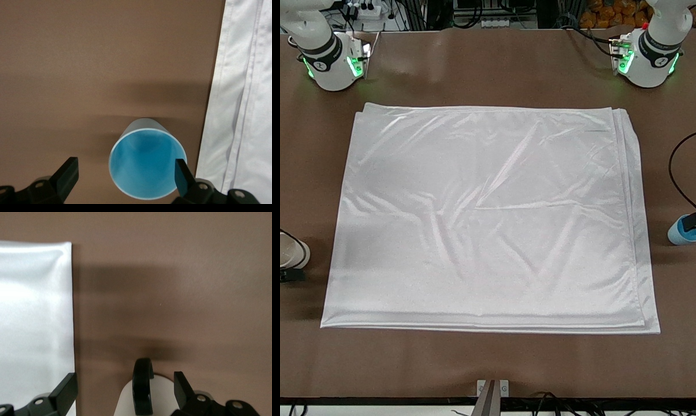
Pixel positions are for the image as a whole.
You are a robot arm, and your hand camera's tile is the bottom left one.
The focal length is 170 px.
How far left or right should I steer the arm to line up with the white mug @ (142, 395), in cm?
right 1.5 cm
